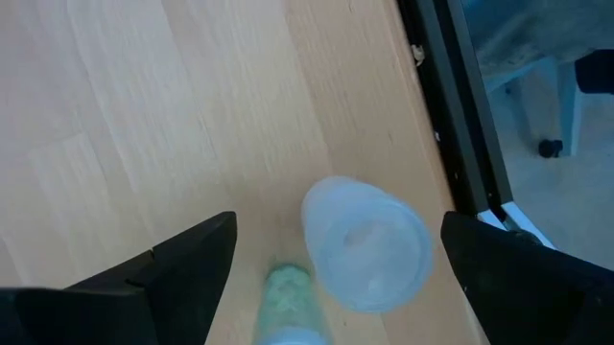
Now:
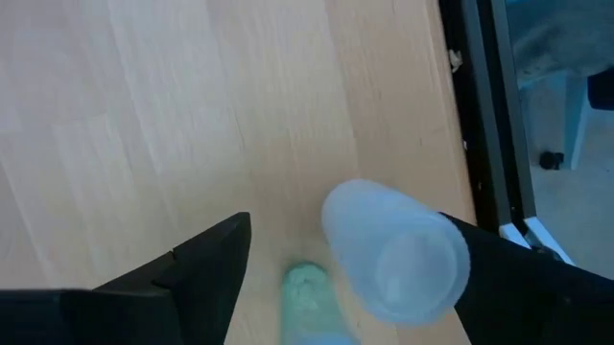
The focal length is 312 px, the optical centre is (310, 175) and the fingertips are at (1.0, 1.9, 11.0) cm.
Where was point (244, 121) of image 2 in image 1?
[213, 127]
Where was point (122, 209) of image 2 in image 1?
[100, 227]
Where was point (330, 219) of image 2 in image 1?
[306, 218]
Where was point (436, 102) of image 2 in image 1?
[403, 96]
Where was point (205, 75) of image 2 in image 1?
[172, 86]
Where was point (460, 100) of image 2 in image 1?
[426, 92]
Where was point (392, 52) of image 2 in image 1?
[354, 51]
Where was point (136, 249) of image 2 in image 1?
[115, 259]
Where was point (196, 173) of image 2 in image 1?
[171, 183]
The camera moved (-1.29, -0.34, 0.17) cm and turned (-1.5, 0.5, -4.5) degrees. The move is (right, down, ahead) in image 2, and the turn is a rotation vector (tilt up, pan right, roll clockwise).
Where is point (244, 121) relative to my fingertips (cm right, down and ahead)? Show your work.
Match in image 1: (213, 127)
Lens distortion: small
Without the rotation = (213, 127) rotated by (1.5, -0.5, 4.5) degrees = (214, 111)
Parallax in x = 214 − 244 = -30 px
Pixels from centre = 214 − 310 = -96 px
Depth = (focal length × move right − pixels from centre × move ahead) ÷ parallax = (312 × (-1.29) − (-96) × 0.17) ÷ (-30) = (-402.48 − (-16.32)) ÷ (-30) = -386.16 ÷ (-30) = 12.9 cm
Right of the camera = (x − centre x) × depth ÷ focal length = (244 − 310) × 12.9 ÷ 312 = -2.7 cm
Down from the camera = (y − centre y) × depth ÷ focal length = (121 − 175) × 12.9 ÷ 312 = -2.2 cm
Offset = (right, down, depth) − fingertips = (-2.7, -2.2, 12.9) − (1.0, 1.9, 11.0) = (-3.7, -4.1, 1.9) cm
Would closing now pinch that exact spot? no
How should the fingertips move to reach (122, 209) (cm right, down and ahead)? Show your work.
Match in image 1: (100, 227)
Lens distortion: small
Without the rotation = (100, 227) rotated by (1.5, -0.5, 4.5) degrees = (94, 202)
Parallax in x = 94 − 122 = -28 px
Pixels from centre = 94 − 310 = -216 px
Depth = (focal length × move right − pixels from centre × move ahead) ÷ parallax = (312 × (-1.29) − (-216) × 0.17) ÷ (-28) = (-402.48 − (-36.72)) ÷ (-28) = -365.76 ÷ (-28) = 13.1 cm
Right of the camera = (x − centre x) × depth ÷ focal length = (122 − 310) × 13.1 ÷ 312 = -7.9 cm
Down from the camera = (y − centre y) × depth ÷ focal length = (209 − 175) × 13.1 ÷ 312 = 1.4 cm
Offset = (right, down, depth) − fingertips = (-7.9, 1.4, 13.1) − (1.0, 1.9, 11.0) = (-8.9, -0.5, 2.1) cm
Would closing now pinch that exact spot? no
